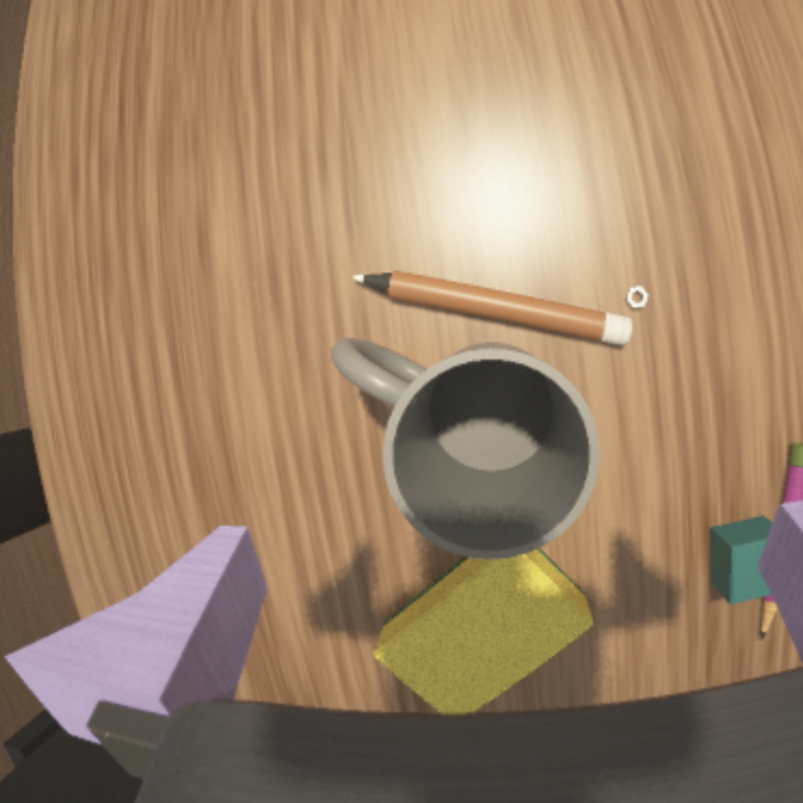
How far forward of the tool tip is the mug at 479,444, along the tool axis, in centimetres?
15.8 cm.
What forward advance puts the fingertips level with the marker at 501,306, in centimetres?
17.3 cm.
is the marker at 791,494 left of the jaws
No.
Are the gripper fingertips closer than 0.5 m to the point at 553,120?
Yes.
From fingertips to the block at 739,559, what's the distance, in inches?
7.8 in.
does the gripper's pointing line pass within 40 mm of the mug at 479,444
No.
